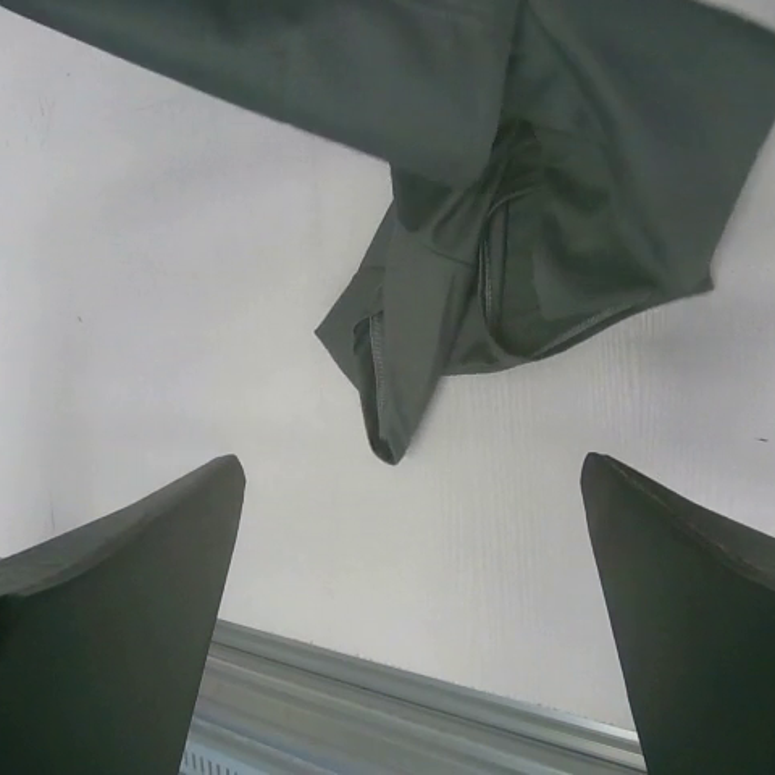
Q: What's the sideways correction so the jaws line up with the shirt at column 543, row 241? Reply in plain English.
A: Best guess: 0.072 meters right.
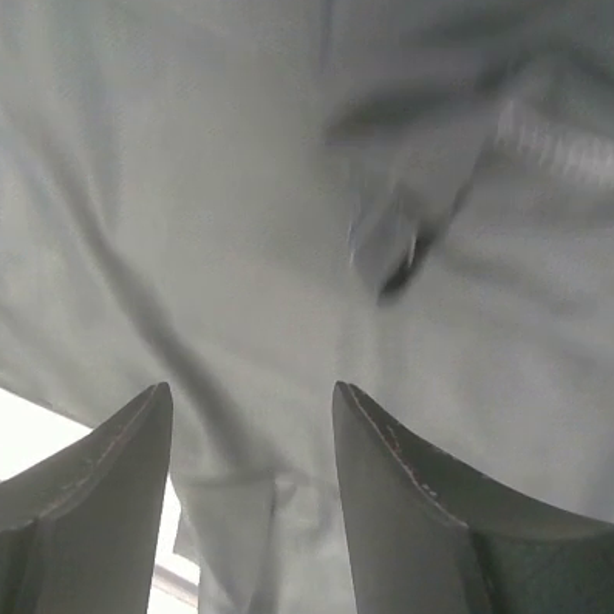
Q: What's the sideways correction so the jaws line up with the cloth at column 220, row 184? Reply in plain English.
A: Best guess: 0.009 meters left.
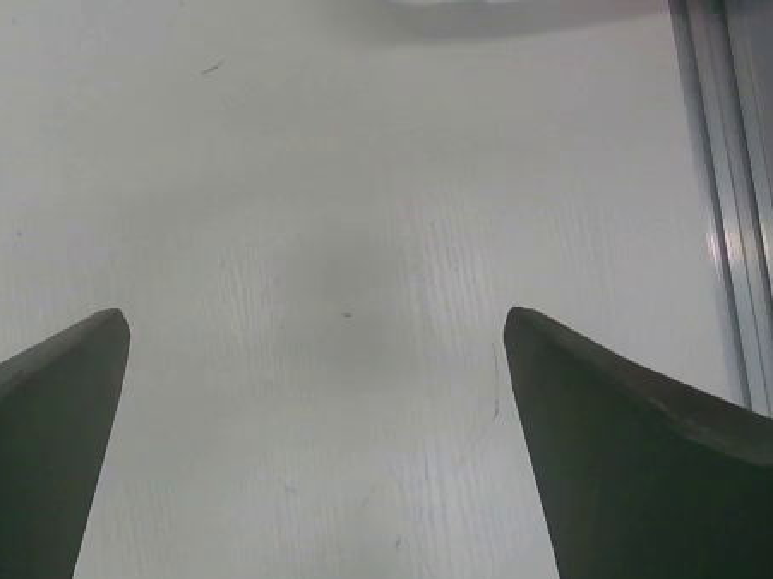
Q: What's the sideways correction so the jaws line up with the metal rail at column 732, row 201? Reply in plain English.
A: Best guess: 0.252 meters right.
